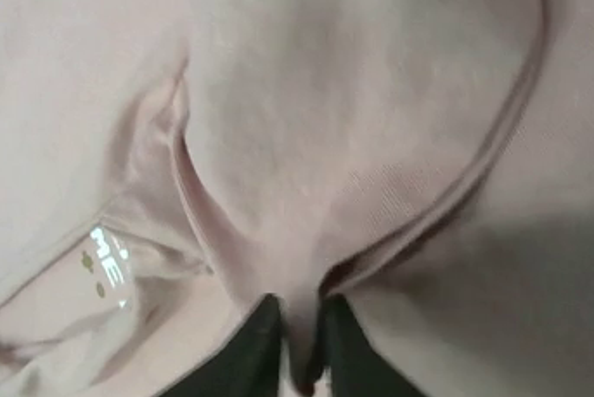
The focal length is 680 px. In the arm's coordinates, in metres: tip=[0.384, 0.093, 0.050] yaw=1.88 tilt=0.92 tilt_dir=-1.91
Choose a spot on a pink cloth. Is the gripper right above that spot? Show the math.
Pink cloth: at (250, 59)
Spot straight below the gripper: (349, 288)
Gap right in the image ~ -0.022 m
Gap up in the image ~ 0.051 m
Image right, in the arm's axes = (cos(yaw), sin(yaw)) = (cos(1.88), sin(1.88)) = (-0.304, 0.953)
Image up, in the arm's axes = (-sin(yaw), cos(yaw)) = (-0.953, -0.304)
Move = gap right * image right + gap up * image up = -0.022 * (-0.304, 0.953) + 0.051 * (-0.953, -0.304) = (-0.042, -0.036) m
Goal = tip + move = (0.384, 0.093) + (-0.042, -0.036) = (0.342, 0.057) m
Distance to move = sqrt((-0.042)**2 + (-0.036)**2) = 0.055 m
Lined up (within 0.02 m)? 0.055 >= 0.02, so no
